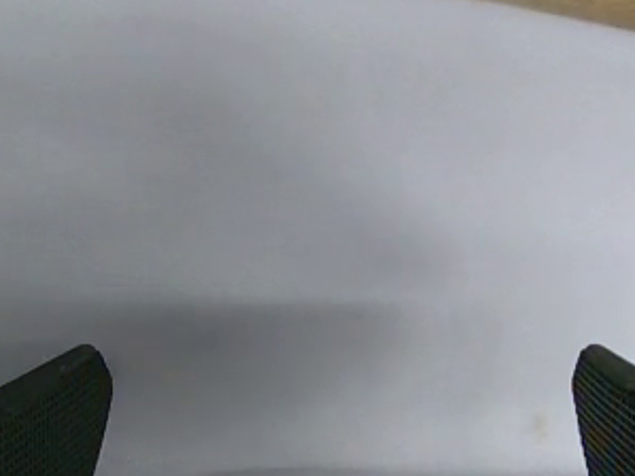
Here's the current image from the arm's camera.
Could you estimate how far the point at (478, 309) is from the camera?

18.3 cm

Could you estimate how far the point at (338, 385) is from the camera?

17.5 cm

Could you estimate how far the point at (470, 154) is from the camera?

17.5 cm

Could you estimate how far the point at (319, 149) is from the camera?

16.4 cm

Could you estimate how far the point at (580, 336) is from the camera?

19.5 cm

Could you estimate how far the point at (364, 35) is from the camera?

16.3 cm

